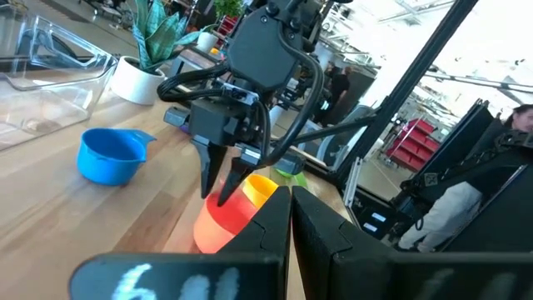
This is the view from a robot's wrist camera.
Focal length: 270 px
Find the offset of the orange cup at [215, 228] from the fingertip point, expressed in the gripper frame. Roughly is fine. Reply in plain English.

That's 70 millimeters left, 128 millimeters down and 157 millimeters forward.

Relative to my gripper, is the yellow cup at [260, 187] on the left or the right? Reply in plain English.

I'd say left.

What's the approach distance from the fingertips to the yellow cup at [260, 187]? Roughly is fine. Reply in plain English.

349 millimeters or so.

